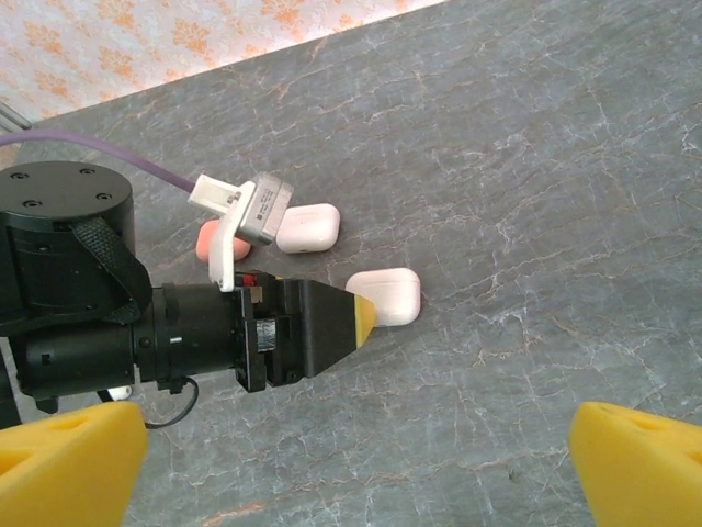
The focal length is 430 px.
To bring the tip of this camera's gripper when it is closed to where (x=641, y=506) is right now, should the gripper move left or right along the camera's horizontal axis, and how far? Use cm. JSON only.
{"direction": "right", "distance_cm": 4.8}

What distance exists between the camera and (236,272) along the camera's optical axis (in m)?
0.27

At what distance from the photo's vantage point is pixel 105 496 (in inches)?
3.20

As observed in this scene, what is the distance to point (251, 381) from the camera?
0.777 feet

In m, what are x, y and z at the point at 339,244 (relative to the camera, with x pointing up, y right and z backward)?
(0.014, -0.014, -0.384)

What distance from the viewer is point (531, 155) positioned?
0.35m

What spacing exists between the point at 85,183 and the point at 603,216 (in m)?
0.33

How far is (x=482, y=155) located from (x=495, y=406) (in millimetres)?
207

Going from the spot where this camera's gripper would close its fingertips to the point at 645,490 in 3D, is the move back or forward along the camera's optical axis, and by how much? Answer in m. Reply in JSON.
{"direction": "back", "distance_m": 0.022}

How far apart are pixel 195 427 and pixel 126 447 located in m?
0.30

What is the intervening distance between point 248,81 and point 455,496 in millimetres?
511

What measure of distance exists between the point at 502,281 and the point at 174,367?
0.747 ft

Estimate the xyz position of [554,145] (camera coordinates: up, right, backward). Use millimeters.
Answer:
(93, 163, -348)

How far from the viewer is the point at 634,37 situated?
365 millimetres

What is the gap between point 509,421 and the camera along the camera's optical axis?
27.4 cm

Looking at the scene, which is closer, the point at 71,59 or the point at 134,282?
the point at 134,282

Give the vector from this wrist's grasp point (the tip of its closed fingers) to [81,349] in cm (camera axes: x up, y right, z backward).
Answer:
(-1.0, -13.8, -12.0)

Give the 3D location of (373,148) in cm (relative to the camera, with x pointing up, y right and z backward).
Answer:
(10.8, 1.8, -41.8)

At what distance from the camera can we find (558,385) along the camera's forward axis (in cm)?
27.2

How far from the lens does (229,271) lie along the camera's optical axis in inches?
10.09

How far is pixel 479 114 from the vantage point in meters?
0.39

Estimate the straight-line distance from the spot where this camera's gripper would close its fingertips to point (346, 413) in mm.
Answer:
235

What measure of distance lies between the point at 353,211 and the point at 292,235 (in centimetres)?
6.0

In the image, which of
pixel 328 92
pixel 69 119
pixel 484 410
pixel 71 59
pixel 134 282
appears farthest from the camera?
pixel 69 119

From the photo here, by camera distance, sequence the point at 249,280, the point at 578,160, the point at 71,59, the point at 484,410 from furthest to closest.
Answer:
the point at 71,59
the point at 578,160
the point at 484,410
the point at 249,280

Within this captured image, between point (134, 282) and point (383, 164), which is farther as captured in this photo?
point (383, 164)

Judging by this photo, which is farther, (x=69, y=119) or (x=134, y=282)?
(x=69, y=119)
